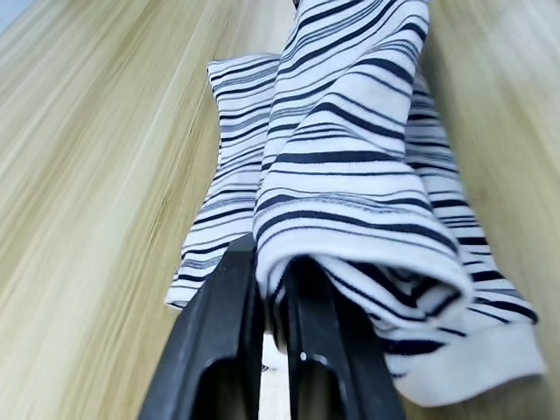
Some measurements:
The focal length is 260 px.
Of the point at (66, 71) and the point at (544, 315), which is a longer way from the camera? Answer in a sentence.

Of the point at (66, 71) and the point at (544, 315), the one farther from the camera is the point at (66, 71).

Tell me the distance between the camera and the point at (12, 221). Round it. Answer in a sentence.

In this image, the depth of the point at (12, 221) is roughly 23 cm.

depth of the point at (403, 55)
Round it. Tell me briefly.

The depth of the point at (403, 55) is 11 cm.

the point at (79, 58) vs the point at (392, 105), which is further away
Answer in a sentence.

Of the point at (79, 58) and the point at (392, 105), the camera is farther from the point at (79, 58).

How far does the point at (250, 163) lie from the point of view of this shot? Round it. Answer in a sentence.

From the lens, the point at (250, 163) is about 17 cm away.

